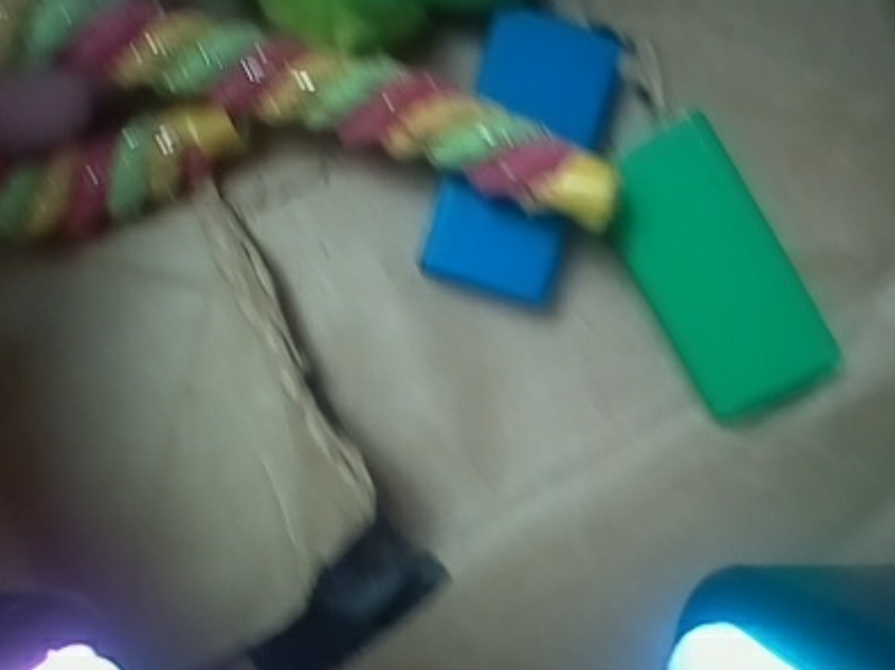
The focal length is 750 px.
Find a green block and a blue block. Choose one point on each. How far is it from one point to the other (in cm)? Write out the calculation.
Green block: pixel (696, 241), depth ≈ 16.5 cm
Blue block: pixel (550, 71), depth ≈ 17.2 cm
Difference across the image ≈ 5.1 cm
Depth difference = 17.2 − 16.5 = 0.7 cm
Distance = √(difference across the image² + depth difference²) = √(5.1² + 0.7²) = 5.1 cm
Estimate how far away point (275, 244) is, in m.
0.191
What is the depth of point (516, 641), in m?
0.174
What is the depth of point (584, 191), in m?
0.154
